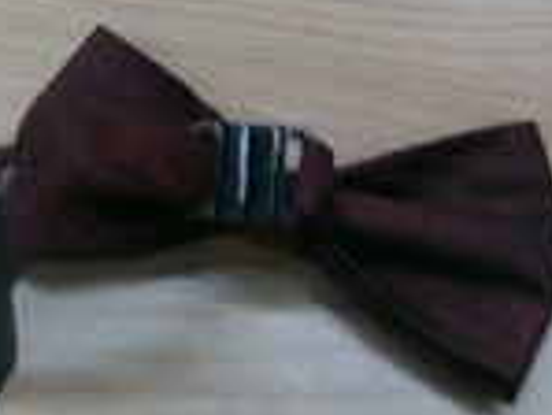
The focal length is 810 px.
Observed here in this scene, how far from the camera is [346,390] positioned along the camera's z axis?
167 millimetres

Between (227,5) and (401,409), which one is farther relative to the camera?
(227,5)

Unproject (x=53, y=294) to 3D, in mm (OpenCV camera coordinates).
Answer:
(-49, 19, 181)

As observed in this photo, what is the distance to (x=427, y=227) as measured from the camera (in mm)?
164

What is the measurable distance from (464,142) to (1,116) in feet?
0.370

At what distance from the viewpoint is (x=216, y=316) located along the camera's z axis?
0.176 metres

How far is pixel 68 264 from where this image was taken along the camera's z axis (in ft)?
0.602

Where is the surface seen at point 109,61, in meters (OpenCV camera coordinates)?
(-0.040, -0.035, 0.192)

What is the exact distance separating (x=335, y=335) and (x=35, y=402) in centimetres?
6.5

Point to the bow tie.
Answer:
[301,209]

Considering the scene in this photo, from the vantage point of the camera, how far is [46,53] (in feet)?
0.680

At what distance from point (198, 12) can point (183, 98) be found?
3.0 cm

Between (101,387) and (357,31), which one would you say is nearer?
(101,387)

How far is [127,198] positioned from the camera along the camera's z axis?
0.162m

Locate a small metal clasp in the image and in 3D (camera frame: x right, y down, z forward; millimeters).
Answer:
[257,176], at (-4, -6, 157)

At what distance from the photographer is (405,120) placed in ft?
0.627

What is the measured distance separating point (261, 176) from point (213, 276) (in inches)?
1.30

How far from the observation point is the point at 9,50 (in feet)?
0.684
